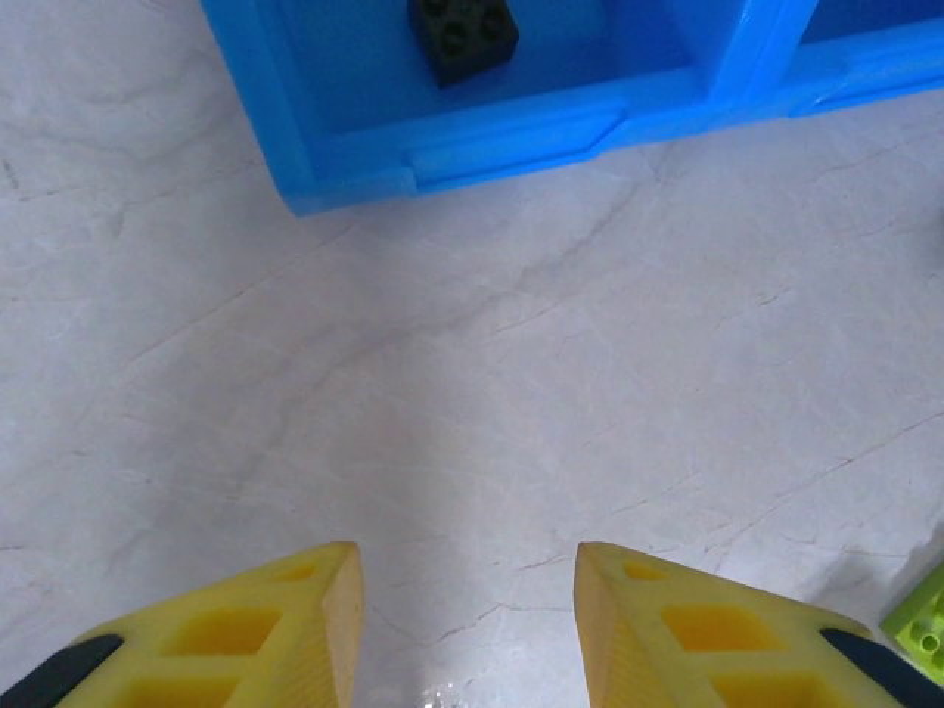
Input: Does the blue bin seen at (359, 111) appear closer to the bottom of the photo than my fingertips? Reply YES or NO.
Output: NO
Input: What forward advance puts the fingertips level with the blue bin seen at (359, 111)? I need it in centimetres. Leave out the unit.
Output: 18
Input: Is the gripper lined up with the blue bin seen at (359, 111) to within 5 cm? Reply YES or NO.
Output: NO
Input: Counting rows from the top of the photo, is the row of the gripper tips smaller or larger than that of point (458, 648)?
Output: smaller
